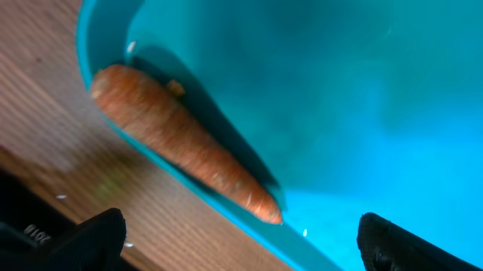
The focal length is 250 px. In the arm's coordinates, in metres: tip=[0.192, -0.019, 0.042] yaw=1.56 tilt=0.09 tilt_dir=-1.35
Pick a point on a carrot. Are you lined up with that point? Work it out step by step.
Carrot: pixel (139, 105)
Spot straight below the gripper: (248, 155)
Error right in the picture ≈ -0.047 m
Error up in the picture ≈ 0.036 m
Picture right, in the arm's axes = (cos(yaw), sin(yaw)) = (cos(1.56), sin(1.56)) = (0.011, 1.000)
Picture up, in the arm's axes = (-sin(yaw), cos(yaw)) = (-1.000, 0.011)
Move = error right × picture right + error up × picture up = -0.047 × (0.011, 1.000) + 0.036 × (-1.000, 0.011) = (-0.037, -0.047) m
New position = tip + move = (0.192, -0.019) + (-0.037, -0.047) = (0.155, -0.066) m
Length of the move = √((-0.037)² + (-0.047)²) = 0.060 m
Lined up (within 0.02 m)? 0.060 ≥ 0.02, so no
